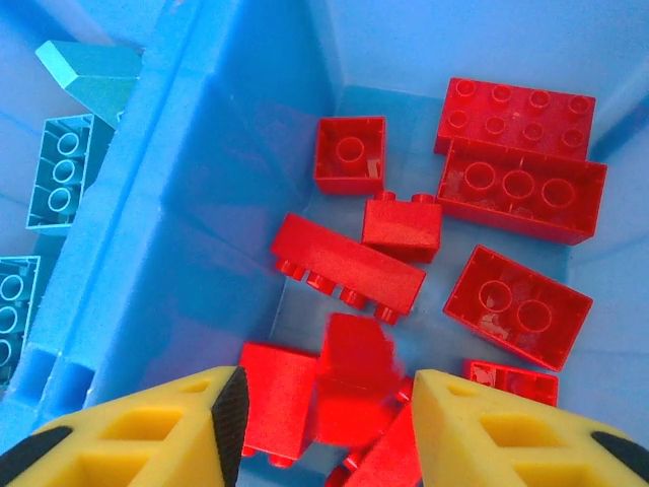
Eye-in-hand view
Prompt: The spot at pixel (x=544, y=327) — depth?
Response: Estimated at 15.3 cm.

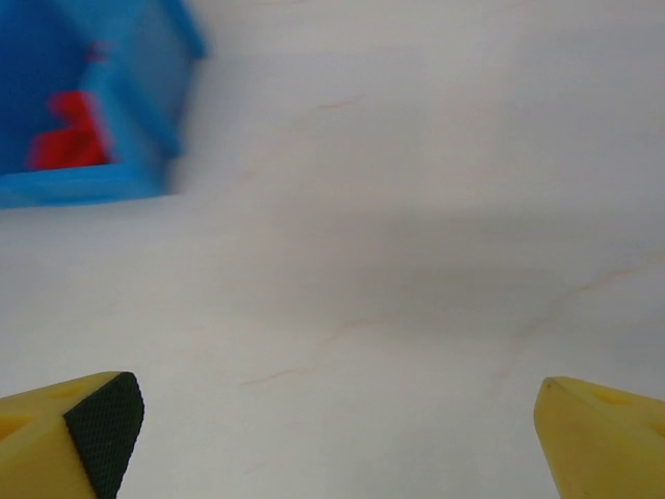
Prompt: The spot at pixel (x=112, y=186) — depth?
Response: Estimated at 33.2 cm.

